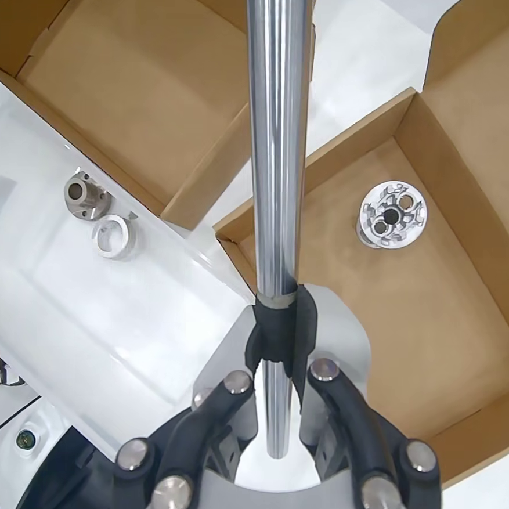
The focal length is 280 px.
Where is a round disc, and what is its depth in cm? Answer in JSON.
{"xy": [393, 216], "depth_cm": 24.1}
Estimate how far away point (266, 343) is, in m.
0.119
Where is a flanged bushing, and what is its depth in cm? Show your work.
Pixel: (85, 197)
Endpoints: (72, 214), (98, 185)
Size in pixels = sqrt((98 - 72)^2 + (214 - 185)^2) = 39 px
Physical size: about 4.5 cm
Depth = focal length * physical size / size in pixels = 280 * 4.5 / 39 = 32.3 cm
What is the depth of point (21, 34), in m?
0.279
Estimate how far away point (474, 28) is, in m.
0.175
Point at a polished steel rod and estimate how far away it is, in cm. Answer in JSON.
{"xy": [273, 161], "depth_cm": 8.2}
